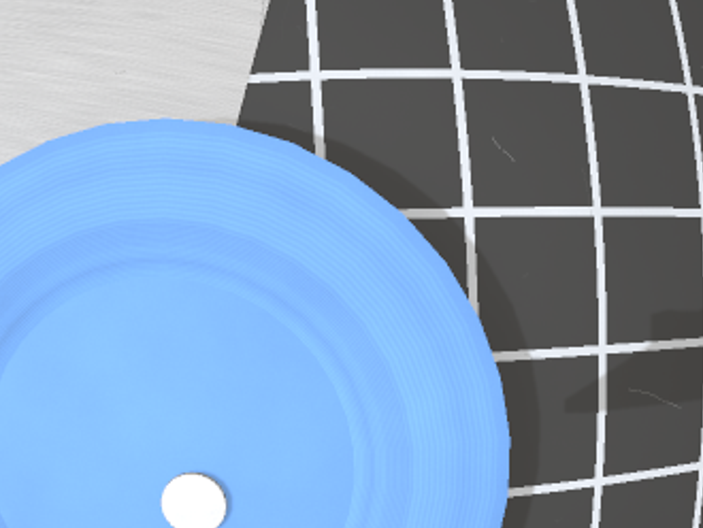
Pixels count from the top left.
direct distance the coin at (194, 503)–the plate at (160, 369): 39 millimetres.
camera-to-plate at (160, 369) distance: 166 millimetres.
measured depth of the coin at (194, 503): 163 millimetres.
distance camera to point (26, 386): 162 millimetres.
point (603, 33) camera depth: 186 millimetres.
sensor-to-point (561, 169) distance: 182 millimetres.
